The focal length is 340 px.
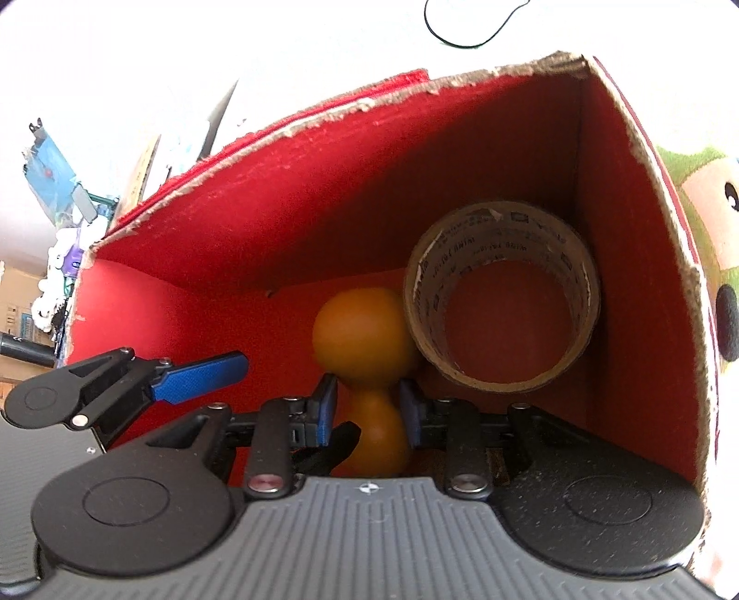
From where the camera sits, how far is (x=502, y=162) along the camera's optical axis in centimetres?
11.8

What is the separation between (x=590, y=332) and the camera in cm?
10.8

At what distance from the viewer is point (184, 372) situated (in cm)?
14.8

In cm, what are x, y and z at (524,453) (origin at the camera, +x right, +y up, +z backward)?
(3.4, -3.4, -6.5)

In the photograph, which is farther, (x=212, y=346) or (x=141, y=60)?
(x=141, y=60)

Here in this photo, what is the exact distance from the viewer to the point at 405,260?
20.7cm

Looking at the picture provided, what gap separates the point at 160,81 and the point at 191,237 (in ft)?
1.728

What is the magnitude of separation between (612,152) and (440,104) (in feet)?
0.178

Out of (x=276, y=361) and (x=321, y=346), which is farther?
(x=276, y=361)

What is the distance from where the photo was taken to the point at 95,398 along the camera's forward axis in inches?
4.56

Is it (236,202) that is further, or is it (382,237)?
(382,237)

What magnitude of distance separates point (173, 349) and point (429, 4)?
47.9 cm

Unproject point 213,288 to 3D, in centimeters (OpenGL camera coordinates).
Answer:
(-12.8, 0.9, -26.2)

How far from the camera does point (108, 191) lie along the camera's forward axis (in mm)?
575

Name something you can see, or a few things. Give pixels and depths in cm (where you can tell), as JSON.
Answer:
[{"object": "orange gourd-shaped toy", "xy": [364, 336], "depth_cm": 14.6}, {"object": "red cardboard box", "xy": [323, 207], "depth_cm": 15.4}, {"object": "green plush", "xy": [706, 207]}]

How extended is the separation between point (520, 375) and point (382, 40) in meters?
0.379

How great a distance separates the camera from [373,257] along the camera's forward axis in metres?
0.203

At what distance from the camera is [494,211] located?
5.63 inches
